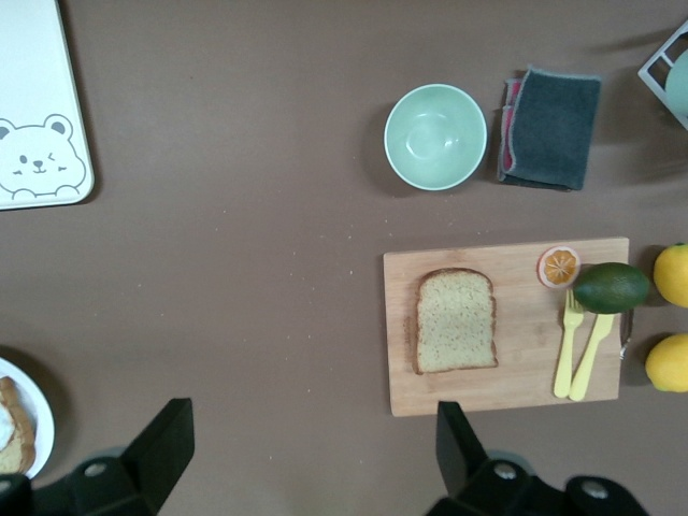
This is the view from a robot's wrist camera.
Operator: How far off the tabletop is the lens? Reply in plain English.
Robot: It's 21.8 inches up.
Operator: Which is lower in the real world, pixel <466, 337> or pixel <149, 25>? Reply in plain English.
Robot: Pixel <149, 25> is lower.
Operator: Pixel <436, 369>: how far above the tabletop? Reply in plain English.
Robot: Its height is 0.6 inches.
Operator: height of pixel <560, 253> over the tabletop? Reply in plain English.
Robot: Its height is 0.6 inches.
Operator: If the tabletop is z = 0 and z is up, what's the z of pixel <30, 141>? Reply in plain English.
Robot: It's 0.0 inches up.
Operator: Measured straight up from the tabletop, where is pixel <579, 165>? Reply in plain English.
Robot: Its height is 0.8 inches.
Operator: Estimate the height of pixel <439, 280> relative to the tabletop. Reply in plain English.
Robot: Its height is 1.0 inches.
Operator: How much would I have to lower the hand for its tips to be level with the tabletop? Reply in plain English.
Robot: I'd estimate 16.0 inches.
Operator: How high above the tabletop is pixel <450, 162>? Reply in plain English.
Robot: Its height is 1.0 inches.
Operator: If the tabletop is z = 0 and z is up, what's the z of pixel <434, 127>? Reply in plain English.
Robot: Its height is 0.6 inches.
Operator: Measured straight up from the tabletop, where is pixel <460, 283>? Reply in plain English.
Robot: Its height is 1.0 inches.
